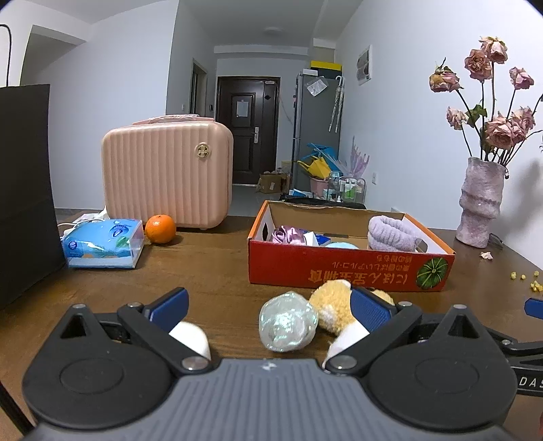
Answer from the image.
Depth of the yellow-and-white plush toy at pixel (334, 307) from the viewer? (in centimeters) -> 25.7 centimeters
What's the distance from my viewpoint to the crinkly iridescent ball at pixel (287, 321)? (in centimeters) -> 22.7 centimeters
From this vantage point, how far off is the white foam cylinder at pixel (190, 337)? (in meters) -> 0.216 meters
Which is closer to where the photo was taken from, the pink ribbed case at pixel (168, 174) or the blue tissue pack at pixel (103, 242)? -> The blue tissue pack
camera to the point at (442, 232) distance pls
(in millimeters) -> 650 millimeters
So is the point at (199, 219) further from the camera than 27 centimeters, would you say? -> Yep
